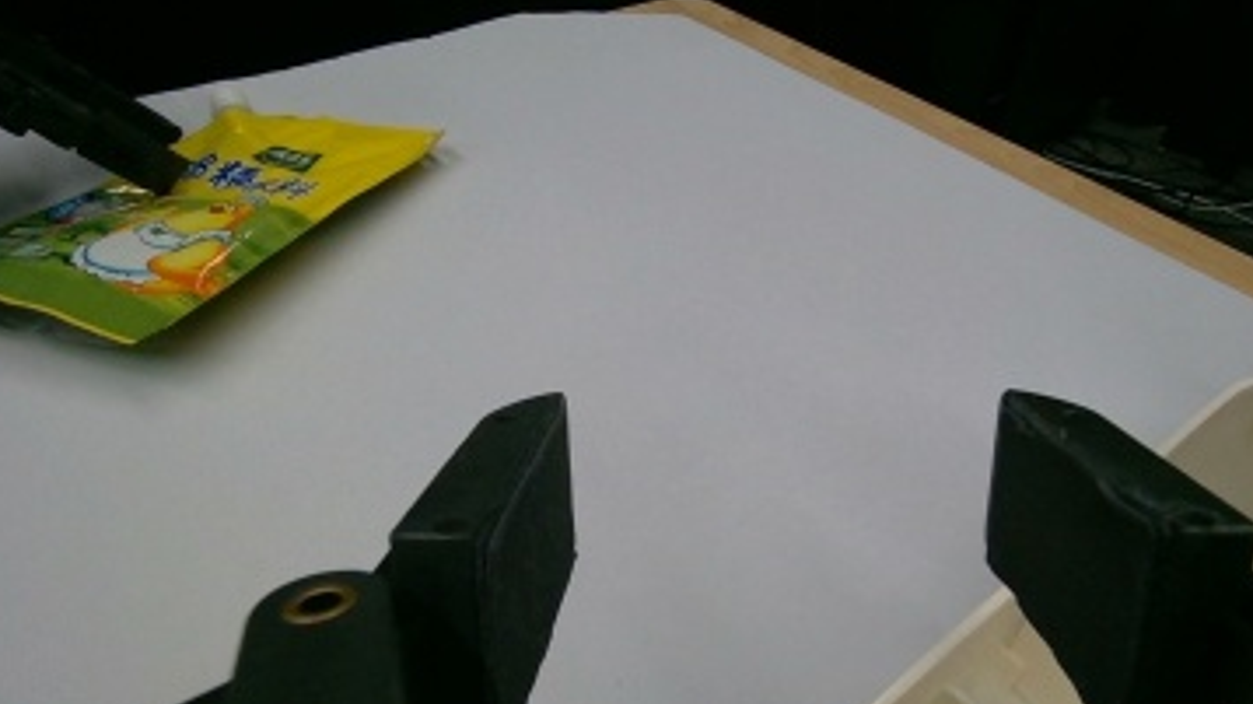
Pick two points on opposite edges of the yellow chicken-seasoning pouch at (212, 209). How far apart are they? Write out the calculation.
True size: about 19.2 cm
Endpoints: (24, 307), (372, 126)
Size in the image = sqrt((372 - 24)^2 + (307 - 126)^2) = 392 px
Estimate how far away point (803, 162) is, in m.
0.445
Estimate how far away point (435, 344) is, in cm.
32.0
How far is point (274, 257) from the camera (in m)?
0.355
